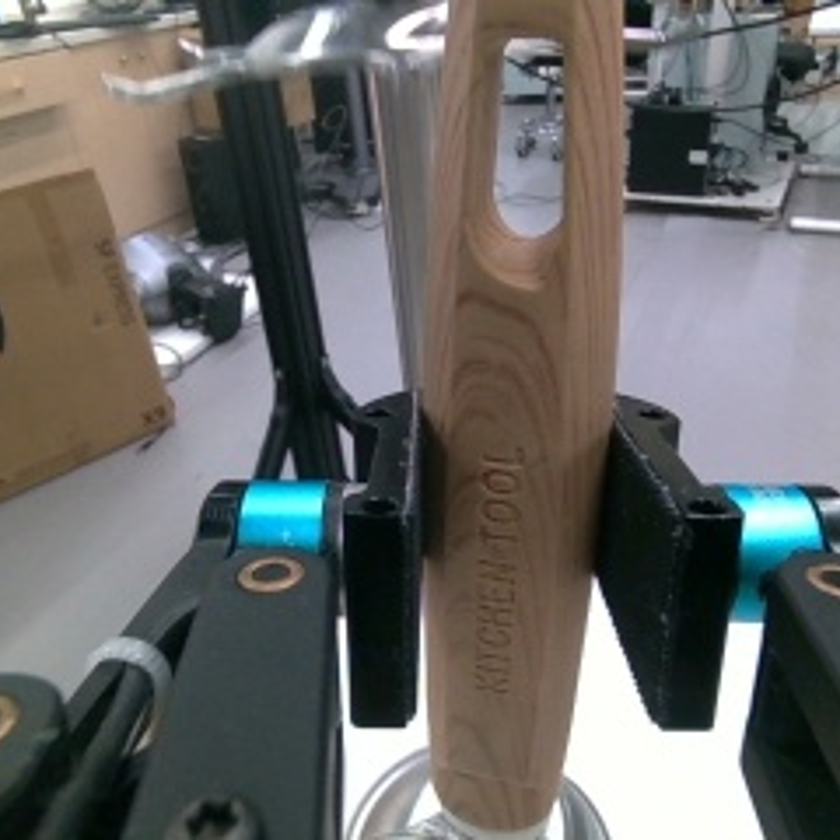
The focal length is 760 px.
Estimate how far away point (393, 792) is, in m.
0.422
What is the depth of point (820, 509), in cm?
8.5
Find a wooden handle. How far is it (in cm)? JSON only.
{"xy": [523, 292], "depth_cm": 8.9}
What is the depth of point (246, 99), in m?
1.168
